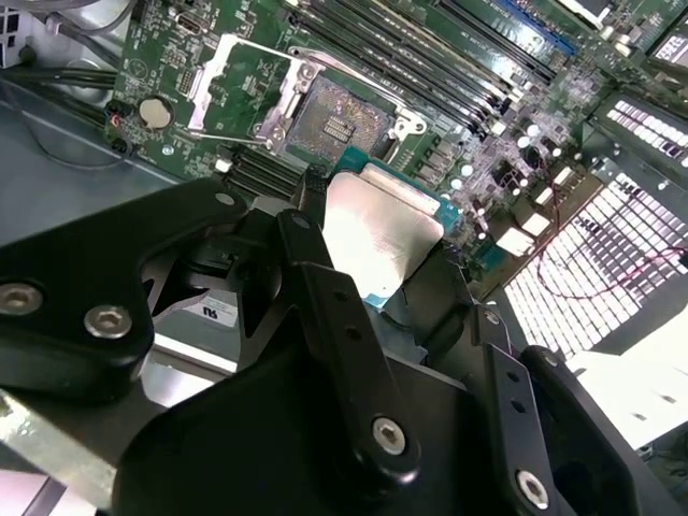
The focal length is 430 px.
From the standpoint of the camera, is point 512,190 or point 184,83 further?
point 512,190

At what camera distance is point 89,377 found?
57mm

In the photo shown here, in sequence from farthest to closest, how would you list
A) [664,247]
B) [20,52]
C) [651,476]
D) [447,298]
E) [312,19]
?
[20,52], [312,19], [664,247], [447,298], [651,476]

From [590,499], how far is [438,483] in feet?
0.13

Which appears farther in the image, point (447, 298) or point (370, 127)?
point (370, 127)

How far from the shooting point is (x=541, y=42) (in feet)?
0.84

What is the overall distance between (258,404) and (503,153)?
0.28 m

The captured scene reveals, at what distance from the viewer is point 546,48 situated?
0.848 feet

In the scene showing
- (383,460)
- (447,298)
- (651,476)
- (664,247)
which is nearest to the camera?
(383,460)

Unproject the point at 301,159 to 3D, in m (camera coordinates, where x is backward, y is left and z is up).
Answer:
(-0.304, 0.029, 0.069)

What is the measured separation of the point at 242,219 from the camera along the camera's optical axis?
4.17 inches

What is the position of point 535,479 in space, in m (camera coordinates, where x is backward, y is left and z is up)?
(-0.067, -0.031, -0.036)

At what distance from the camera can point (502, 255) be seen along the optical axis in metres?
0.34

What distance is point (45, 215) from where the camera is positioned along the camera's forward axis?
0.23m

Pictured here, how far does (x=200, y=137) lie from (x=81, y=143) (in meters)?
0.08

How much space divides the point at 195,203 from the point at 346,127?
0.691 feet

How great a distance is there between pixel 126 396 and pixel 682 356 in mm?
546

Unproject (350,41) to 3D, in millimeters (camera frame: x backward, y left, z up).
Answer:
(-259, -5, 131)

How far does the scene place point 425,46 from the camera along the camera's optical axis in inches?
10.23

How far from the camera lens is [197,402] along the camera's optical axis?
6.1 centimetres

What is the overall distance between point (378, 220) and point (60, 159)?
0.23m

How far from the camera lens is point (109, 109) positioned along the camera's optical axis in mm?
272

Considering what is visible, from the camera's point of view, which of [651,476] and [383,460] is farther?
[651,476]
